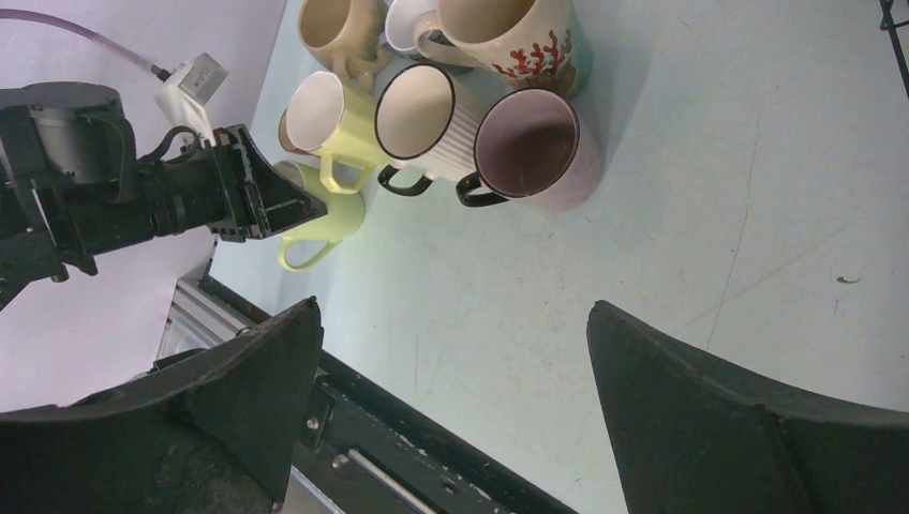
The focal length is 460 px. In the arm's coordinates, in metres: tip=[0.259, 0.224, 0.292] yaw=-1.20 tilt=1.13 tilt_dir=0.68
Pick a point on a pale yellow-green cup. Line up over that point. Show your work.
Pale yellow-green cup: pixel (329, 229)
Spot straight below the gripper: (638, 320)
Error right in the image ≈ -0.322 m
Error up in the image ≈ 0.104 m
Image right, in the arm's axes = (cos(yaw), sin(yaw)) = (cos(-1.20), sin(-1.20)) = (0.362, -0.932)
Image up, in the arm's axes = (-sin(yaw), cos(yaw)) = (0.932, 0.362)
Move = error right × image right + error up × image up = -0.322 × (0.362, -0.932) + 0.104 × (0.932, 0.362) = (-0.020, 0.338) m
Goal = tip + move = (0.259, 0.224) + (-0.020, 0.338) = (0.239, 0.562) m
Length of the move = √((-0.020)² + 0.338²) = 0.339 m
Already lined up (within 0.02 m)? 0.339 ≥ 0.02, so no
